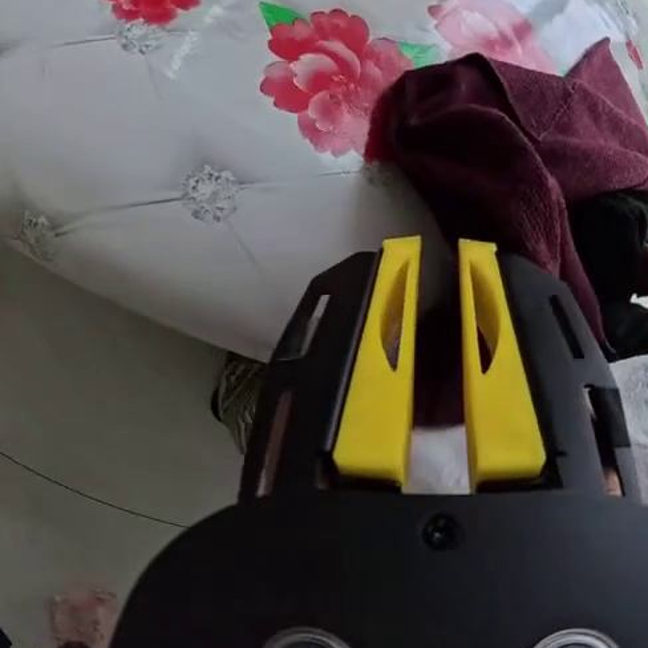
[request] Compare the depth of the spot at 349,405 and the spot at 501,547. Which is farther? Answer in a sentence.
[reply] Between the spot at 349,405 and the spot at 501,547, the one lying at greater depth is the spot at 349,405.
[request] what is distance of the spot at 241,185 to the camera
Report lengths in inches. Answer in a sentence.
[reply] Relative to the camera, the spot at 241,185 sits at a depth of 9.6 inches.
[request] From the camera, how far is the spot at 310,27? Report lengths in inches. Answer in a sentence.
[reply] In this image, the depth of the spot at 310,27 is roughly 9.8 inches.
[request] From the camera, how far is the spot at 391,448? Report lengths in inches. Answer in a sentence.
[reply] The spot at 391,448 is at a depth of 2.7 inches.
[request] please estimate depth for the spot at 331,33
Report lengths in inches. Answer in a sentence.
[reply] The distance from the camera to the spot at 331,33 is 10.0 inches.
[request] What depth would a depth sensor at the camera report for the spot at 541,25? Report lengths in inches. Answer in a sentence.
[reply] The scene depth at the spot at 541,25 is 13.5 inches.
